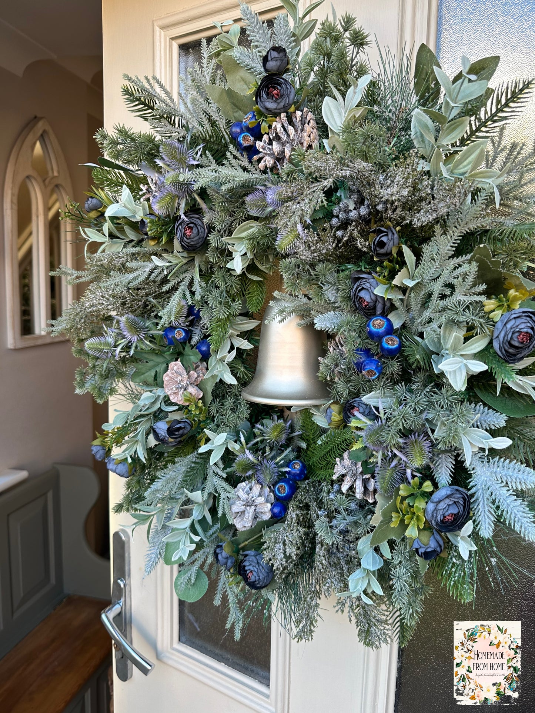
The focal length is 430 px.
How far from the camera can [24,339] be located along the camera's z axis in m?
2.19

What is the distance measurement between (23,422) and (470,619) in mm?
2151

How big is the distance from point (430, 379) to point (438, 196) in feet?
0.61

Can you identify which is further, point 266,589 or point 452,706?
point 452,706

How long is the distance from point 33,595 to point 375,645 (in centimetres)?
217

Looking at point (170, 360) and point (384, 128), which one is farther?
point (170, 360)

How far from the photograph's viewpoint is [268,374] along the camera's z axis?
56cm

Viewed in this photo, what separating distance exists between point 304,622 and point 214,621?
464 mm

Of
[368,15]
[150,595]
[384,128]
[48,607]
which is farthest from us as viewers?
[48,607]

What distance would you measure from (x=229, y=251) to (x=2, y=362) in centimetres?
191

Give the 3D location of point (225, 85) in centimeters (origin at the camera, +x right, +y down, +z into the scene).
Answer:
(-6, -36, 58)

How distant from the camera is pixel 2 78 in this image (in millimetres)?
1948

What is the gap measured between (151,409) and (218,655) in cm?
66

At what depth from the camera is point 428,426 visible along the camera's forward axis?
44 centimetres

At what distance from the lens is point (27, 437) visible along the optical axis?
2211 millimetres

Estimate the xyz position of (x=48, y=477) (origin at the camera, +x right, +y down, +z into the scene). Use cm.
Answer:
(-113, 63, 223)

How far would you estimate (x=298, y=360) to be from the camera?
1.83 feet

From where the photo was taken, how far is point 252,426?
658 mm

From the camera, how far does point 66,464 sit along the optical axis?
7.79 feet

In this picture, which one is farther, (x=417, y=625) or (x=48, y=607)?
(x=48, y=607)

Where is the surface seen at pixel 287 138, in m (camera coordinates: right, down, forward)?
(0.02, -0.24, 0.48)

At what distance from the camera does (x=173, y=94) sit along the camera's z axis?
82 cm

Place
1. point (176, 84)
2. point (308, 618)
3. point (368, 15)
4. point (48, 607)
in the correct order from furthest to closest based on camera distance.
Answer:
point (48, 607)
point (176, 84)
point (368, 15)
point (308, 618)
